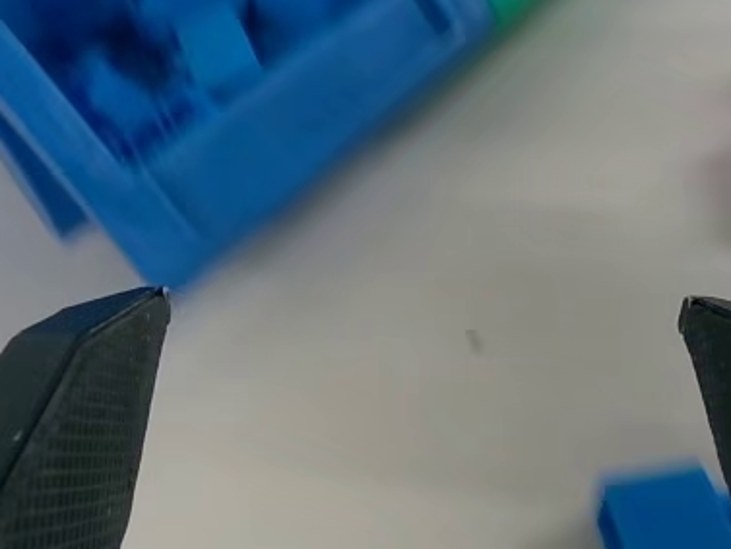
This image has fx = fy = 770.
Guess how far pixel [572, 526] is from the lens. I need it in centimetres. 14.5
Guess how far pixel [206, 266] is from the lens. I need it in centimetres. 17.3
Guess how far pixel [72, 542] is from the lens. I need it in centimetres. 7.0
